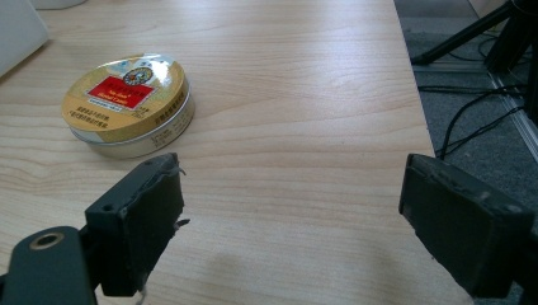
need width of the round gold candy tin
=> 6.3 centimetres
